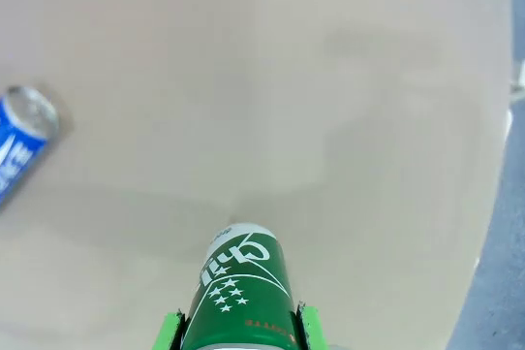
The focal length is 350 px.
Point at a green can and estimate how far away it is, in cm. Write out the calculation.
Position in the image: (239, 281)
Endpoints: (187, 327), (296, 327)
Size in the image = 296 - 187 = 109 px
True size ~ 3.9 cm
Distance = focal length * true size / size in the image = 350 * 3.9 / 109 = 12.5 cm
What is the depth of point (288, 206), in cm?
25.3
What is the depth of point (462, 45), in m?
0.191
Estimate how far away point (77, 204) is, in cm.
27.4
